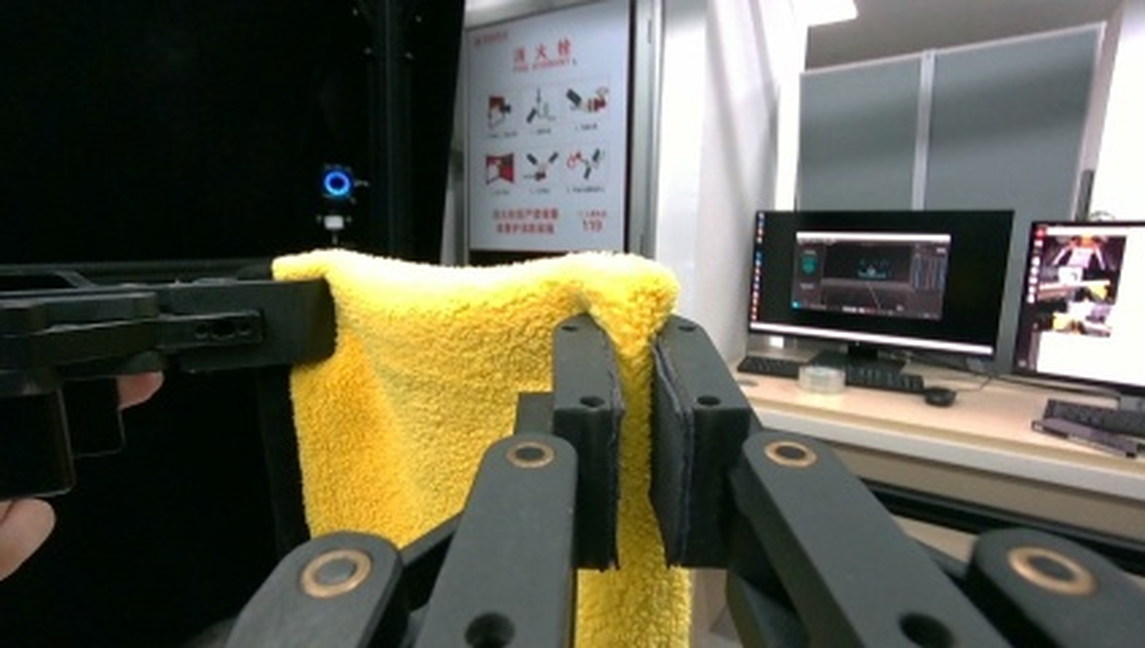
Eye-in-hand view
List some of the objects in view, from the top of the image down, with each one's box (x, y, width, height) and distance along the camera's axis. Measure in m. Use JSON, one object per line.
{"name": "white instruction poster", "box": [464, 0, 165, 251], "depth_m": 1.505}
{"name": "black computer monitor", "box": [748, 211, 265, 156], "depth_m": 1.554}
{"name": "black computer monitor", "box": [1013, 221, 132, 179], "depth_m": 1.271}
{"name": "black keyboard", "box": [737, 356, 187, 38], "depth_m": 1.565}
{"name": "tape roll", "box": [799, 364, 46, 30], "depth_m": 1.372}
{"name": "black computer mouse", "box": [924, 386, 32, 22], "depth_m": 1.286}
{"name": "black keyboard", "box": [1042, 400, 103, 40], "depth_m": 1.117}

